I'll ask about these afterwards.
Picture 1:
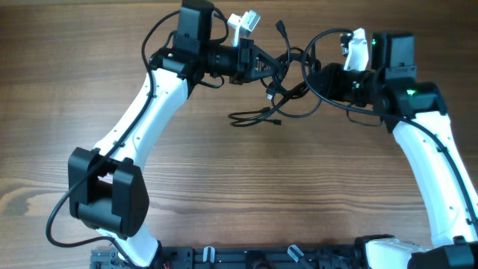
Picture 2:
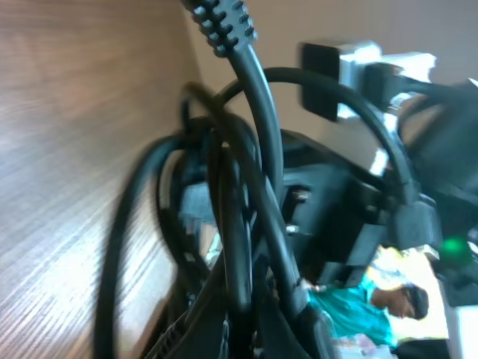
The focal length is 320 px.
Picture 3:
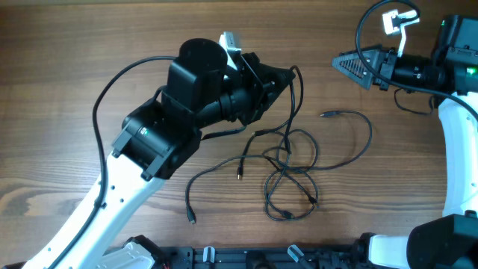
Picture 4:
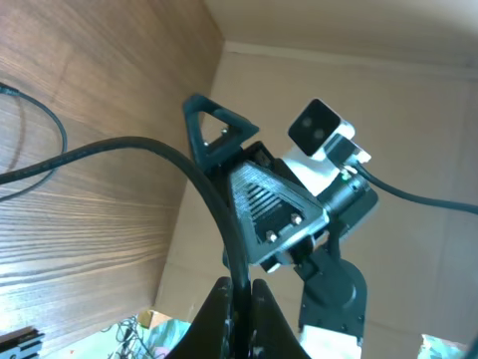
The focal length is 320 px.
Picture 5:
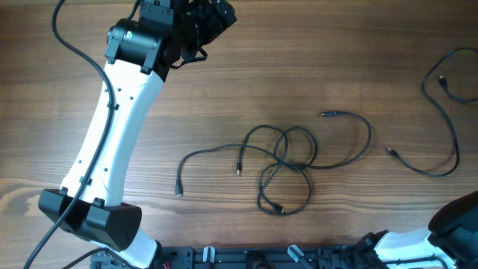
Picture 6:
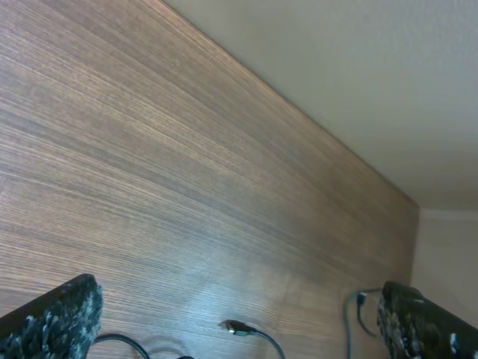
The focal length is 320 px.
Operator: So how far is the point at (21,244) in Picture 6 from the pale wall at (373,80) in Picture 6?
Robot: 19.4 inches
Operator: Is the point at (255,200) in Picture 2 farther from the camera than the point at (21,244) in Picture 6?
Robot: No
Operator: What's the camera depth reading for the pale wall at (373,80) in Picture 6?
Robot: 18.7 inches
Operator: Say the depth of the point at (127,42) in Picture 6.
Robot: 15.8 inches
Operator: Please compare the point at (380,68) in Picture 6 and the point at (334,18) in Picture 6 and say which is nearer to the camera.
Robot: The point at (334,18) in Picture 6
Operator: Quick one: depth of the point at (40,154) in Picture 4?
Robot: 18.3 inches
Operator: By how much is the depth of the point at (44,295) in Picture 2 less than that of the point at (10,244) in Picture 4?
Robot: 4.3 inches
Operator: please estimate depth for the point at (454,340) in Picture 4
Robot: 27.4 inches
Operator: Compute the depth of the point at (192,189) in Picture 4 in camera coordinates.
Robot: 35.8 inches
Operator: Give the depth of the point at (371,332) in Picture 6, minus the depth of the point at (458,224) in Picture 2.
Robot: 19.8 inches
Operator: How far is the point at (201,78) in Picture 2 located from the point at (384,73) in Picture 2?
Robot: 27.4 inches
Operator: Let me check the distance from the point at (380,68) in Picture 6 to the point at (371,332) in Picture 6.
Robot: 23.1 inches
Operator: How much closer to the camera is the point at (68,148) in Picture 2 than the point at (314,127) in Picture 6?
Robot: 9.2 inches
